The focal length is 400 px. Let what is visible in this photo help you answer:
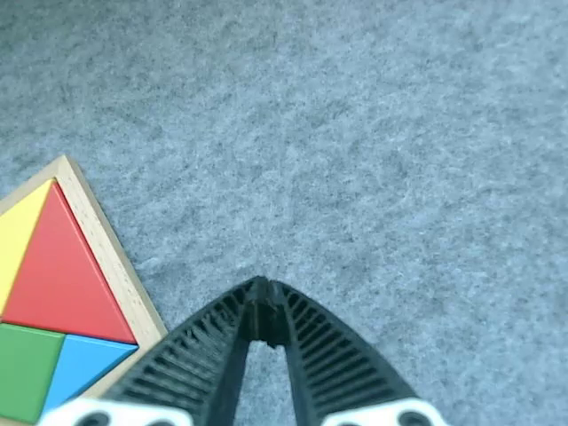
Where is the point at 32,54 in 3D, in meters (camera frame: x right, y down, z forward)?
(-0.170, -0.103, 0.258)

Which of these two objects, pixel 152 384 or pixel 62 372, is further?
pixel 62 372

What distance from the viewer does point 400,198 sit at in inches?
6.52

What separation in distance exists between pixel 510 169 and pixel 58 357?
0.197 metres

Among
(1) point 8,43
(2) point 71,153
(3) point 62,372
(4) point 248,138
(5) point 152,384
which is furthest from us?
(1) point 8,43

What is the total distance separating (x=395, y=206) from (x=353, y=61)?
79mm

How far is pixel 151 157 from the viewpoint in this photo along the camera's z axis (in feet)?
0.666

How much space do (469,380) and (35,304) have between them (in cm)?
17.7

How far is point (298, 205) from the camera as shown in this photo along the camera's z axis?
175 millimetres

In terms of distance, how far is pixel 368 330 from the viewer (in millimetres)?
150

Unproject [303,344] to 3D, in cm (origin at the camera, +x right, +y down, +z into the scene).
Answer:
(0.2, 3.2, 9.8)

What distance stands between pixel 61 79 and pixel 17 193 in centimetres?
8.0

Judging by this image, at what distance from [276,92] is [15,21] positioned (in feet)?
0.709

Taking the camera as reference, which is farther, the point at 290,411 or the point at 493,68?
the point at 493,68

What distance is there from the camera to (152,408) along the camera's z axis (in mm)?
76

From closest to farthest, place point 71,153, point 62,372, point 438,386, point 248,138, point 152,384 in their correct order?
point 152,384, point 438,386, point 62,372, point 248,138, point 71,153

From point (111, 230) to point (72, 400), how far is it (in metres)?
0.074

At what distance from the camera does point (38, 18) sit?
0.894 ft

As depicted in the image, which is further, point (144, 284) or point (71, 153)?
point (71, 153)

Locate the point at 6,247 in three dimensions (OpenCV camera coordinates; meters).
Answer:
(-0.137, 0.016, 0.191)

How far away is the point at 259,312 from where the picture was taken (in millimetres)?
114

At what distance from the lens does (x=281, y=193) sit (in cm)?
17.9

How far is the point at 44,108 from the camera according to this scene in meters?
0.235
